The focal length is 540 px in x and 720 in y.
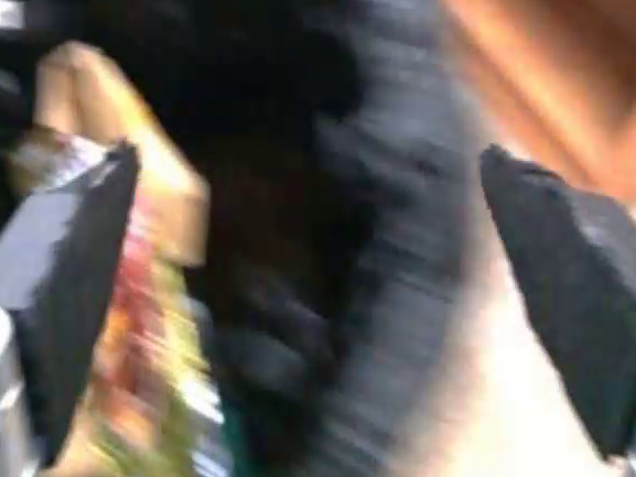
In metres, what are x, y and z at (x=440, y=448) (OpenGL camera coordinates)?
(0.118, -0.154, -0.554)

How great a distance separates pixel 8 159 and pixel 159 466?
5.45 inches

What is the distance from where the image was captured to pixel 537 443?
580 mm

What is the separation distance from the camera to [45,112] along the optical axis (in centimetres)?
26.0

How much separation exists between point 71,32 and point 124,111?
0.140 feet

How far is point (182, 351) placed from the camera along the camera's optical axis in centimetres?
26.0

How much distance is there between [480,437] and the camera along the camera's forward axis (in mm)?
567

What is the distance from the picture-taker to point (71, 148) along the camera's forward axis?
258 millimetres

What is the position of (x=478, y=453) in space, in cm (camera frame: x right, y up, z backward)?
(15.7, -15.8, -55.9)

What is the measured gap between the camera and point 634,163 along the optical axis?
0.729 meters

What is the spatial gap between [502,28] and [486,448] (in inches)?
20.83

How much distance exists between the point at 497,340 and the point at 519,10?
48.4 cm

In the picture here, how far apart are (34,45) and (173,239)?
10.0 cm

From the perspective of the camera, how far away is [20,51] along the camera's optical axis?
0.801ft

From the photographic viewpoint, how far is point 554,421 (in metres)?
0.597

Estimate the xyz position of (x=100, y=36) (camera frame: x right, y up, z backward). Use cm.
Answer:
(-11.4, 7.9, -26.7)

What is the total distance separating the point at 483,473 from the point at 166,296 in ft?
1.304

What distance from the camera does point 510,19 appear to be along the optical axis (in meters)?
0.893
